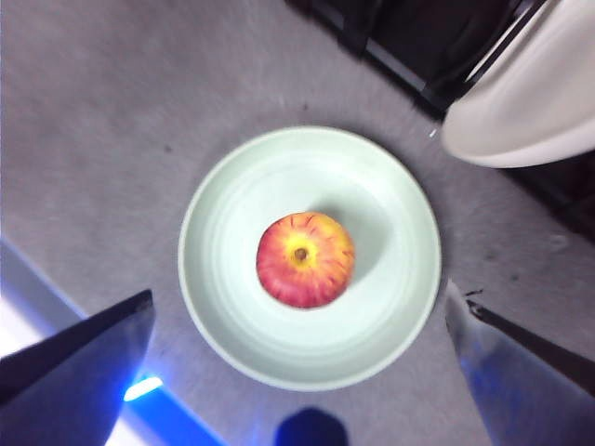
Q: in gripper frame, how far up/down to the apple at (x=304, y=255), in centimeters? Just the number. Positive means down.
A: 4.8
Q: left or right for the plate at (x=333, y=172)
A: right
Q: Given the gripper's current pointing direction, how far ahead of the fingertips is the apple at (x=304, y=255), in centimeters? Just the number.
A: 13.2
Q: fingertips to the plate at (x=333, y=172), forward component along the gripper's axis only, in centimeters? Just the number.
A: 21.4
